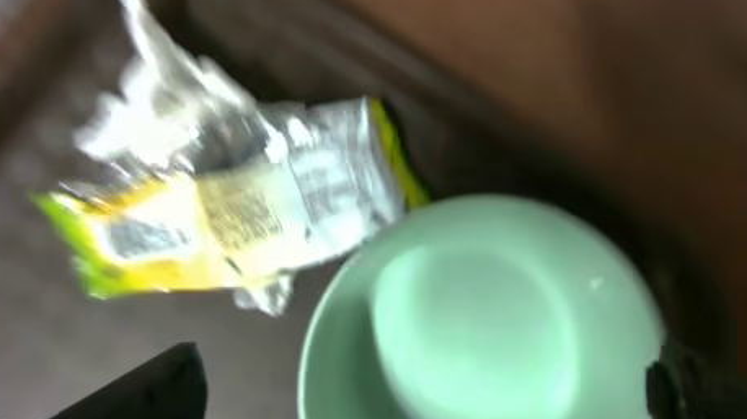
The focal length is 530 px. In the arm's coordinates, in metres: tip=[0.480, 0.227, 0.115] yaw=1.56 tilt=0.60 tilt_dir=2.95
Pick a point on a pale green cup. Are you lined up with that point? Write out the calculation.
Pale green cup: pixel (473, 335)
Where the gripper would land if it went straight down: (383, 327)
Offset right in the picture ≈ 0.037 m
Offset up in the picture ≈ -0.003 m
Picture right, in the arm's axes = (cos(yaw), sin(yaw)) = (cos(1.56), sin(1.56)) = (0.011, 1.000)
Picture up, in the arm's axes = (-sin(yaw), cos(yaw)) = (-1.000, 0.011)
Move = offset right * picture right + offset up * picture up = 0.037 * (0.011, 1.000) + (-0.003) * (-1.000, 0.011) = (0.003, 0.037) m
New position = tip + move = (0.480, 0.227) + (0.003, 0.037) = (0.483, 0.264) m
Distance to move = sqrt(0.003^2 + 0.037^2) = 0.037 m
Lined up (within 0.02 m)? 0.037 >= 0.02, so no
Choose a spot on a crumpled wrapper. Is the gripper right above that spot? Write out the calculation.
Crumpled wrapper: pixel (230, 212)
Where the gripper would land if it went straight down: (383, 327)
Offset right in the picture ≈ -0.053 m
Offset up in the picture ≈ 0.040 m
Picture right, in the arm's axes = (cos(yaw), sin(yaw)) = (cos(1.56), sin(1.56)) = (0.011, 1.000)
Picture up, in the arm's axes = (-sin(yaw), cos(yaw)) = (-1.000, 0.011)
Move = offset right * picture right + offset up * picture up = -0.053 * (0.011, 1.000) + 0.040 * (-1.000, 0.011) = (-0.041, -0.053) m
New position = tip + move = (0.480, 0.227) + (-0.041, -0.053) = (0.439, 0.174) m
Distance to move = sqrt((-0.041)^2 + (-0.053)^2) = 0.067 m
Lined up (within 0.02 m)? 0.067 >= 0.02, so no
